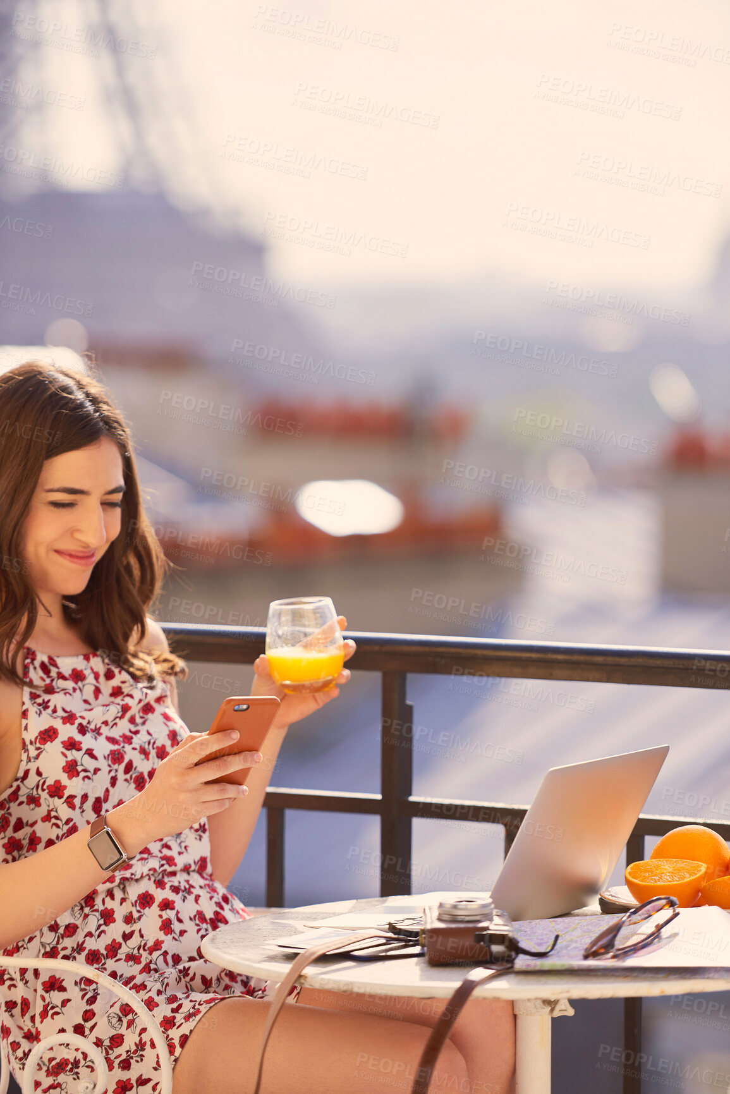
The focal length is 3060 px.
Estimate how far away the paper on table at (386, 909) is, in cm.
285.6
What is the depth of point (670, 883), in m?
2.855
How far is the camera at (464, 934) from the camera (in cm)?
268.3
